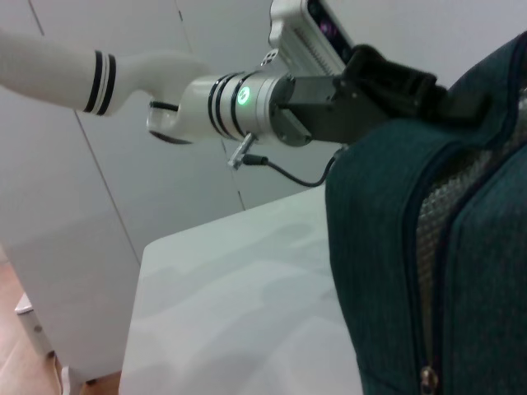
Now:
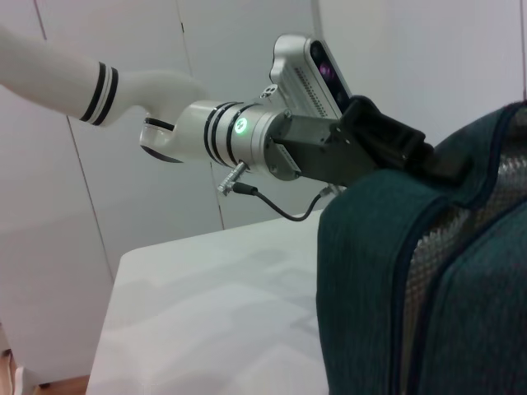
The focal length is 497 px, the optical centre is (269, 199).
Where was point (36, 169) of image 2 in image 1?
[55, 172]
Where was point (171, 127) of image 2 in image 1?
[176, 108]
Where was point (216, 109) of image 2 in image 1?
[217, 83]
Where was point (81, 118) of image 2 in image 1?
[84, 109]
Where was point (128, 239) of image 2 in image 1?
[152, 231]
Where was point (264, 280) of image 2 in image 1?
[288, 255]
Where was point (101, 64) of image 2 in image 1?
[98, 52]
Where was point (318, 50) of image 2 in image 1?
[315, 7]
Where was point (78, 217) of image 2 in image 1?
[102, 215]
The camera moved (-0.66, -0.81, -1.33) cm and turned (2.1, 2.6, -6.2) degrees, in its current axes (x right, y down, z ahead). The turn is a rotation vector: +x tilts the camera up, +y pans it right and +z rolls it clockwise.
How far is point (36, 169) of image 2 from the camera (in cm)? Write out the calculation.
In image 1: (55, 172)
Lens distortion: small
With the camera's turn undone = (55, 172) rotated by (-2.1, -2.6, 6.2) degrees = (32, 165)
Shift in x = 32 - 36 = -4 px, too small to triangulate
Depth by eye ~ 125.1 cm
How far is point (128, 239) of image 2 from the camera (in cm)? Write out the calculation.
In image 1: (152, 231)
Lens distortion: small
With the camera's turn undone = (152, 231) rotated by (-2.1, -2.6, 6.2) degrees = (124, 236)
Shift in x = 124 - 128 = -4 px, too small to triangulate
Depth by eye ~ 134.7 cm
